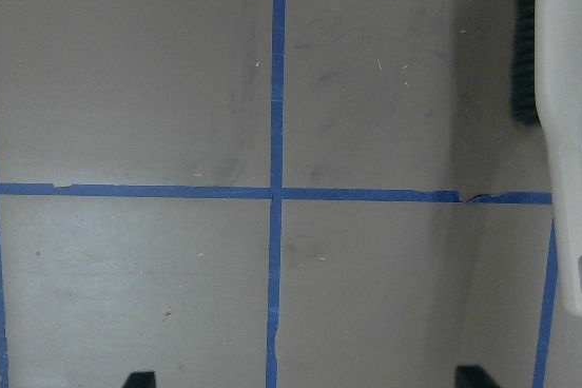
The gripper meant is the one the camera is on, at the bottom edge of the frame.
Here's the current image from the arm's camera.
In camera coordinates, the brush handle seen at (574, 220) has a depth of 33.6 cm.
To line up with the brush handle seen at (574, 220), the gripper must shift right.
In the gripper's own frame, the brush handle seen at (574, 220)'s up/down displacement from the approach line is 2.8 cm up.
